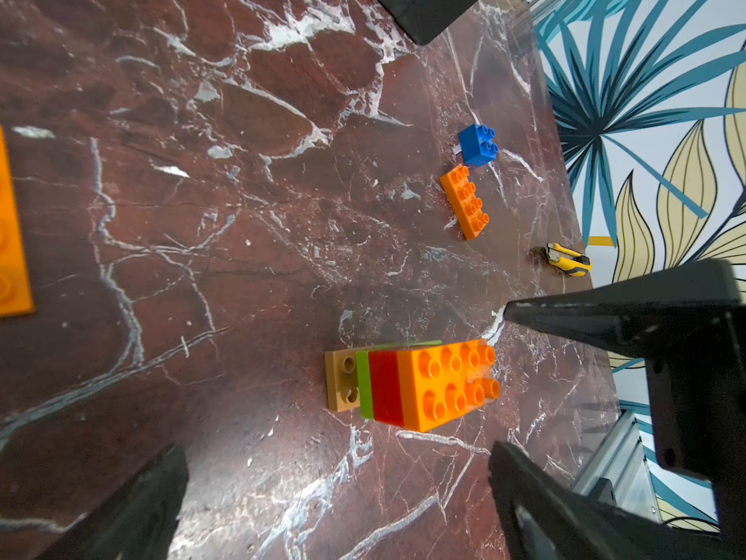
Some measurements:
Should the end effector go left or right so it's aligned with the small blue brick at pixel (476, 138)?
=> right
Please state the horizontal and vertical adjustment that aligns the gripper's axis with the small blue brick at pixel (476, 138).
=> 14.4 cm to the right, 6.3 cm up
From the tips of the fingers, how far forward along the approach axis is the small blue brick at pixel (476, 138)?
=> approx. 28.6 cm
